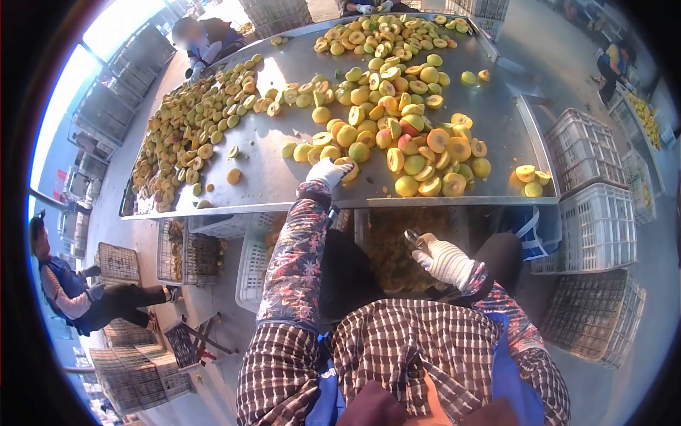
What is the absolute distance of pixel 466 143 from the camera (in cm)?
51.9

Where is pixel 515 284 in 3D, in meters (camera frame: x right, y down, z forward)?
(0.369, 0.152, 0.407)

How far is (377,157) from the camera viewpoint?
597 mm

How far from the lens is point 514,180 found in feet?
1.74

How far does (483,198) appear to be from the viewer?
47.8 cm

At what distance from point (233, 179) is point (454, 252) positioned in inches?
27.90

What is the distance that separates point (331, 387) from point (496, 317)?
0.30m

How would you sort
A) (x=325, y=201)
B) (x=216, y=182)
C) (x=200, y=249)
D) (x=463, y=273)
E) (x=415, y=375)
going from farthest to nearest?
(x=200, y=249) > (x=216, y=182) > (x=325, y=201) > (x=463, y=273) > (x=415, y=375)

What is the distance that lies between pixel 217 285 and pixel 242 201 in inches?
27.68

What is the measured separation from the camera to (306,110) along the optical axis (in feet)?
2.30

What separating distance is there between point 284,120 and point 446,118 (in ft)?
1.83

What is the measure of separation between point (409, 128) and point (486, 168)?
0.24 m

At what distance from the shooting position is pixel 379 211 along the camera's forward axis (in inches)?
35.62

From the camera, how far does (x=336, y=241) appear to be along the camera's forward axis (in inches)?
23.64

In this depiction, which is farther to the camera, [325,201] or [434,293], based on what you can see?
[434,293]

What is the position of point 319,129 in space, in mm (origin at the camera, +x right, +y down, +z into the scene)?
(-137, -299, 667)

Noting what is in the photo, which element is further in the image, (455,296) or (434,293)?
(434,293)

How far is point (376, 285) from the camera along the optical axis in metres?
0.59

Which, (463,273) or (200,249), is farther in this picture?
(200,249)

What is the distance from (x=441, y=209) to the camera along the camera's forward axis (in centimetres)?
85.8

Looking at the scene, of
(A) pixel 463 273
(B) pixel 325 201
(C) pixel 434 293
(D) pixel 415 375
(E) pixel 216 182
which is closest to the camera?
(D) pixel 415 375

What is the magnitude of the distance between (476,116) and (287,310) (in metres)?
0.74

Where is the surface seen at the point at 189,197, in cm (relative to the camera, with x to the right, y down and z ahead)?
(-69.8, -9.3, 68.1)
